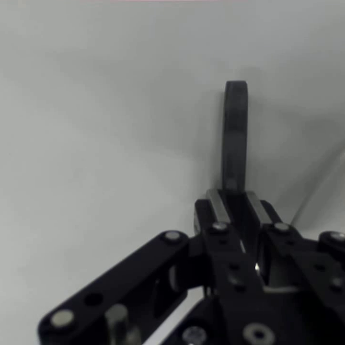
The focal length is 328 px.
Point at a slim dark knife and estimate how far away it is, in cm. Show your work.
Pixel: (235, 129)
Edge pixels: (232, 190), (236, 81)
Size in pixels = √((236 − 232)² + (190 − 81)²) = 109 px
Physical size ≈ 5.3 cm
Distance = focal length × physical size ÷ size in pixels = 328 × 5.3 ÷ 109 = 15.9 cm
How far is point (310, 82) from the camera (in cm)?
15.7
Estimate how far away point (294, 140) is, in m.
0.16
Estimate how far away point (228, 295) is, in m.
0.08
